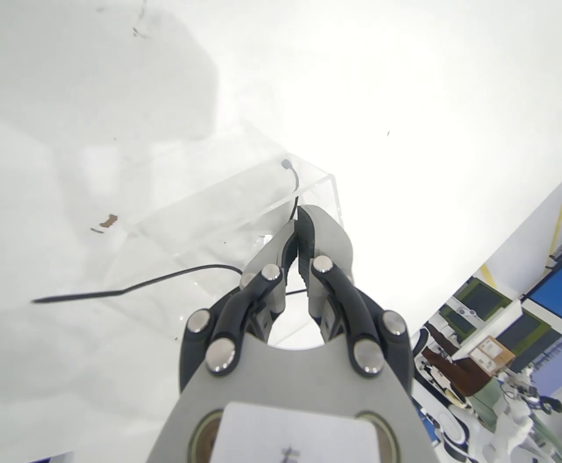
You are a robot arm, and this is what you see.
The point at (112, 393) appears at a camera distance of fourteen centimetres.
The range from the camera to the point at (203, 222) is eleven centimetres.
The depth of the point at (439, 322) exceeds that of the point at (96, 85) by two hundred thirty-two centimetres.
